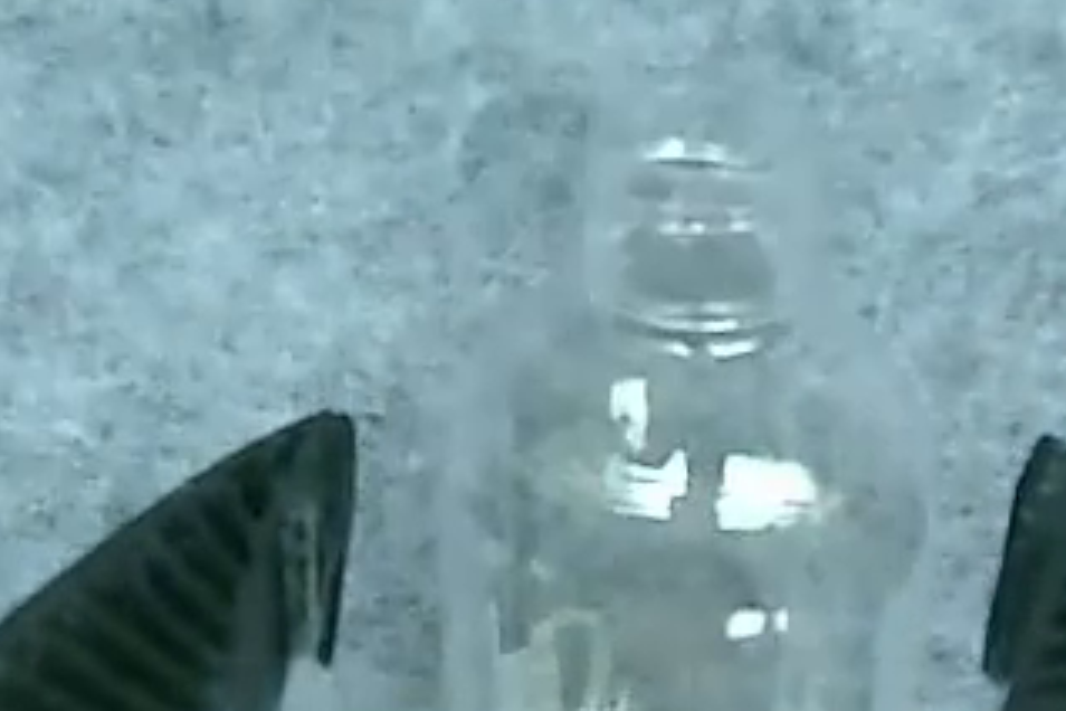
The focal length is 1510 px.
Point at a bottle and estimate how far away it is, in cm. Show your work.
Location: (682, 477)
Edge pixels: (444, 531), (923, 531)
Size in pixels = 923 - 444 = 479 px
Actual size ≈ 4.6 cm
Distance from the camera = focal length * actual size / size in pixels = 1510 * 4.6 / 479 = 14.5 cm
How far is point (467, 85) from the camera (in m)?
0.133
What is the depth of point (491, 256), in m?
0.140
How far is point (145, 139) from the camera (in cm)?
13.7
